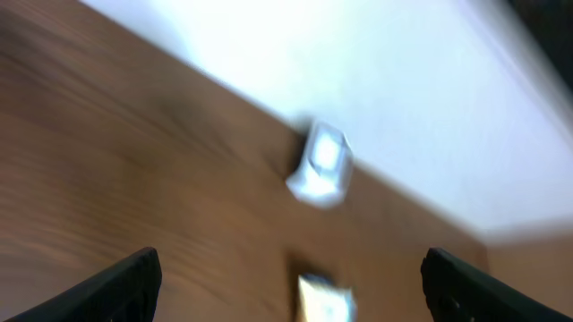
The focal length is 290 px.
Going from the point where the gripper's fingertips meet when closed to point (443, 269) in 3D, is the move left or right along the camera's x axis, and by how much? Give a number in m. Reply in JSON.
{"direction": "right", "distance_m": 0.044}

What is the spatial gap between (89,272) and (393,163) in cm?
59.8

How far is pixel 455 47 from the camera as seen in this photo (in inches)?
16.14

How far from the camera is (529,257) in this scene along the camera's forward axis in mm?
847

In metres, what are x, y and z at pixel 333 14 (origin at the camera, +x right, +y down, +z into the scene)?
(0.060, -0.199, 0.393)

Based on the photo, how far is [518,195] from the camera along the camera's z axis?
72.1 centimetres

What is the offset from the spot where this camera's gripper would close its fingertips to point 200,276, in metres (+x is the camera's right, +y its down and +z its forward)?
(-0.122, 0.127, 0.309)

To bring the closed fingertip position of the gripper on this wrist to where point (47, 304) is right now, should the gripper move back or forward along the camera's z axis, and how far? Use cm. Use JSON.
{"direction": "back", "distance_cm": 3.4}

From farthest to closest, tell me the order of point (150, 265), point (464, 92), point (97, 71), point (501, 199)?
point (501, 199) → point (464, 92) → point (97, 71) → point (150, 265)

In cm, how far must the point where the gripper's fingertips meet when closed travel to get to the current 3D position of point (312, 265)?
45.9

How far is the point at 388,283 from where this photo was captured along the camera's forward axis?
2.071 ft

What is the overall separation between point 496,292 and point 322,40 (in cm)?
42.0

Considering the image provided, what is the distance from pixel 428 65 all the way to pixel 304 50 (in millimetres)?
190

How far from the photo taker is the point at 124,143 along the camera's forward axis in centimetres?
40.4

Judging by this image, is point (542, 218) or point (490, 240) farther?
point (490, 240)

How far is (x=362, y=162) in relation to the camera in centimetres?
69.0

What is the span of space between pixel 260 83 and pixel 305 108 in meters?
0.099

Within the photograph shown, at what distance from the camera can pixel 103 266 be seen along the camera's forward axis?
34.3 cm

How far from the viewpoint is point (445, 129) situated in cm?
55.4

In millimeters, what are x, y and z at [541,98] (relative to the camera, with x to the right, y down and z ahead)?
(407, -101, 464)

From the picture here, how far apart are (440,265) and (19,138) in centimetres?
44.3

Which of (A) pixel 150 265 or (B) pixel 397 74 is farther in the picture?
(B) pixel 397 74

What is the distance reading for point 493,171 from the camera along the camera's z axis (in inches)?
25.53

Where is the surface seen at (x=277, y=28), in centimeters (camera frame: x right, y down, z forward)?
(-1.7, -19.4, 42.1)

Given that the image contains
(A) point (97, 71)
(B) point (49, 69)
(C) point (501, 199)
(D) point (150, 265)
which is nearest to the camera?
(D) point (150, 265)

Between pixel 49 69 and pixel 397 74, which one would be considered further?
pixel 397 74

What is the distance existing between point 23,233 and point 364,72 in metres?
0.490
